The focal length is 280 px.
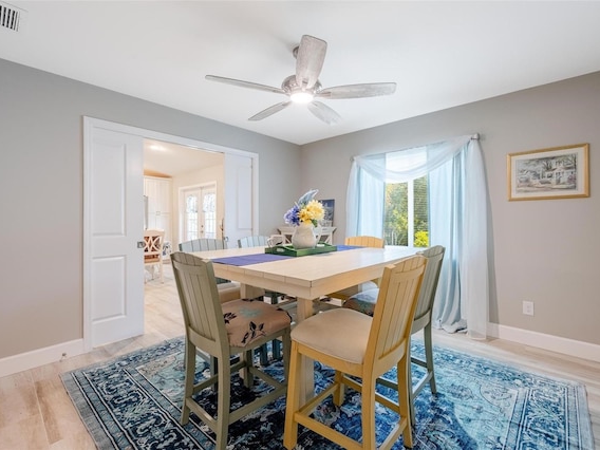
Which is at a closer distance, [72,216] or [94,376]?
[94,376]

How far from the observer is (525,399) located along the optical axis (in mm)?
1783

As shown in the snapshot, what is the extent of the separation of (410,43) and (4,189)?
129 inches

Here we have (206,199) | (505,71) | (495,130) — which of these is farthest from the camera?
(206,199)

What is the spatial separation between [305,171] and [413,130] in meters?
1.82

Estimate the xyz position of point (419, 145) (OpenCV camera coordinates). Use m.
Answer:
(1.45, -0.96, 3.35)

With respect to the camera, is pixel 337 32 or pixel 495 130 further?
pixel 495 130

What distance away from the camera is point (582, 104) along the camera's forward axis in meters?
2.36

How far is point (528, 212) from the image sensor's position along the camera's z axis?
263 cm

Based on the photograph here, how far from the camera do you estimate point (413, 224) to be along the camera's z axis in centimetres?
351

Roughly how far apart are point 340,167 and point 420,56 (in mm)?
2128

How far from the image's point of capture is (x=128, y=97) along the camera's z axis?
9.49ft

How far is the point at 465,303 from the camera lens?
291 cm

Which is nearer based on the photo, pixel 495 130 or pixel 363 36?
pixel 363 36

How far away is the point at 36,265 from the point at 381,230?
353 centimetres

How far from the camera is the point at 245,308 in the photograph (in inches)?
66.2

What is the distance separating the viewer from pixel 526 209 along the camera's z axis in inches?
104

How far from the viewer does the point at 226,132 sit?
3.72m

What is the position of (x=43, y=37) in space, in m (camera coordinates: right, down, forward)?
(-1.77, -1.30, 2.00)

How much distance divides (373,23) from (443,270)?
251 centimetres

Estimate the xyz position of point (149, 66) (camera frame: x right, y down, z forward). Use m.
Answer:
(-1.22, -1.30, 2.34)

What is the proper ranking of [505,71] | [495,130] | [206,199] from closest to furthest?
[505,71], [495,130], [206,199]

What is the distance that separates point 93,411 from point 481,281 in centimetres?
330
